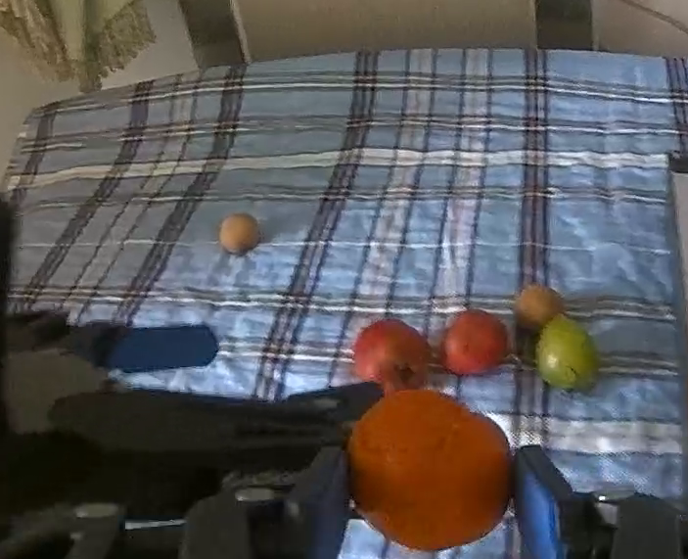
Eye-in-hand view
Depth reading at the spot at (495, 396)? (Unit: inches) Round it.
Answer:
Along the camera's viewing axis, the spot at (495, 396) is 12 in out.
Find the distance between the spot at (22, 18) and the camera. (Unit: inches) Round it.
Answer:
From the viewpoint of this photo, the spot at (22, 18) is 21 in away.
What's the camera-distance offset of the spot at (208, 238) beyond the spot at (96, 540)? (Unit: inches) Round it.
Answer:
In this image, the spot at (208, 238) is behind the spot at (96, 540) by roughly 15 in.
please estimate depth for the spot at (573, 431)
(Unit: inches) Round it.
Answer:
The depth of the spot at (573, 431) is 12 in.
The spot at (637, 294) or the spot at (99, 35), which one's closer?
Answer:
Of the spot at (99, 35) and the spot at (637, 294), the shallower in depth is the spot at (637, 294).
